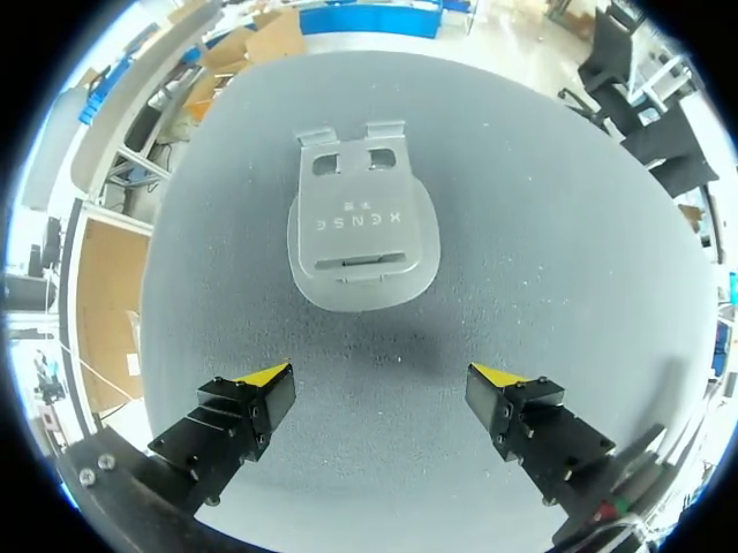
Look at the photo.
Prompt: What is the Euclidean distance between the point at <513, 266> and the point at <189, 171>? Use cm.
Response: 25.5

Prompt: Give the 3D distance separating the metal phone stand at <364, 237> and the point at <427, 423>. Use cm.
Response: 11.1

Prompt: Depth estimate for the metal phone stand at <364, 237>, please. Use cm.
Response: 11.2

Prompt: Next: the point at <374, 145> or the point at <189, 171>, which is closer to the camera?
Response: point at <374, 145>

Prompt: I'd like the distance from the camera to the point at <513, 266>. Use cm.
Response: 13.1

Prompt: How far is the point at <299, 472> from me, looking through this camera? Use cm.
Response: 12.3

